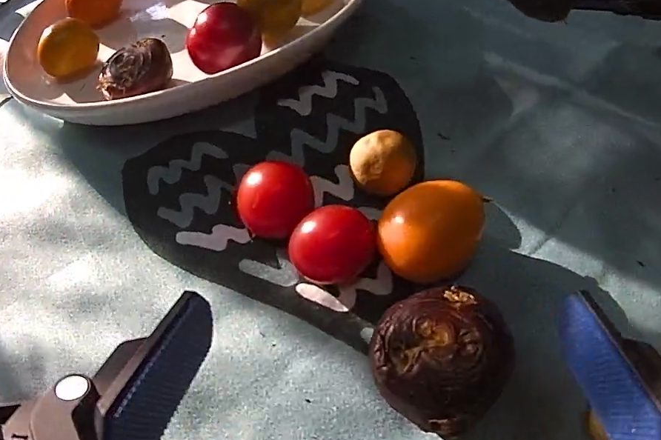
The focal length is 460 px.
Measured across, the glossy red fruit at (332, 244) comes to 0.03 metres.
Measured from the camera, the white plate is 0.29 metres away.
